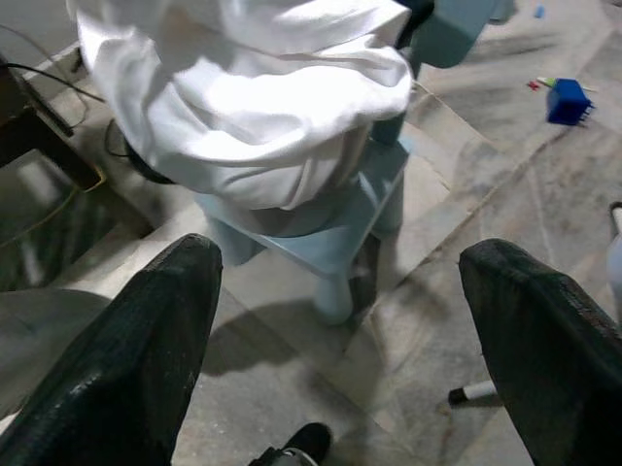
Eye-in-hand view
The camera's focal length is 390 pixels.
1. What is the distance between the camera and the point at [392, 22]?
31.5 centimeters
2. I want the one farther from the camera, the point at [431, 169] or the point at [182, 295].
The point at [431, 169]
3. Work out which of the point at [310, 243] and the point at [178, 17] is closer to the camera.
The point at [178, 17]
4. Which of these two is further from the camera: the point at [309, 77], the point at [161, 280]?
The point at [309, 77]
